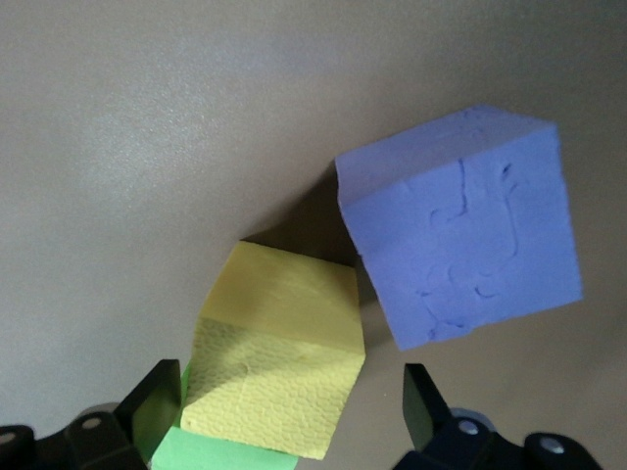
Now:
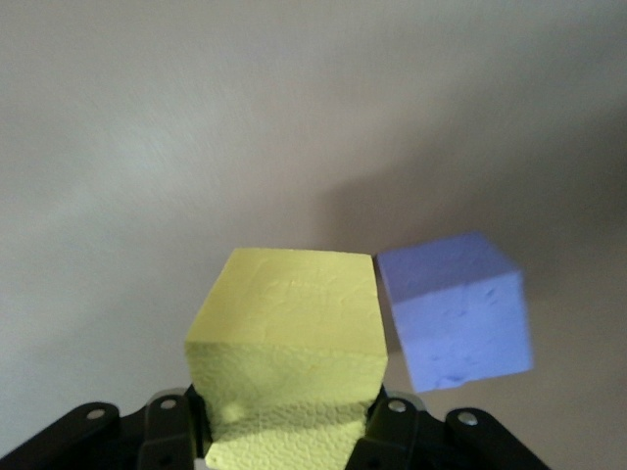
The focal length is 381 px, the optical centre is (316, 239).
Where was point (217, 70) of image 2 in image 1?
out of view
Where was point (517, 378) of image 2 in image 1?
[553, 322]
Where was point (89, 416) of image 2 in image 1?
on the gripper
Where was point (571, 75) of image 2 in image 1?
out of view
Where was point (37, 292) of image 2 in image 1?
out of view
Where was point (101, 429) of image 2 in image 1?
on the gripper
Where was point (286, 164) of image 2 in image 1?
[180, 27]
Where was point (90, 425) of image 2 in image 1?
on the gripper
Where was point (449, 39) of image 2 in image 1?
out of view
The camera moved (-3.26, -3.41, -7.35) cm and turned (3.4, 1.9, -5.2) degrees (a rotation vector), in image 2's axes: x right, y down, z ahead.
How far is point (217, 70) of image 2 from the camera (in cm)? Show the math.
Same point in image 1: out of view, so can't triangulate
Depth by eye ~ 20.6 cm
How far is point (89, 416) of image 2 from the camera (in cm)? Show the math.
Same point in image 1: it moves with the camera, so can't triangulate
Depth by eye ~ 10.5 cm
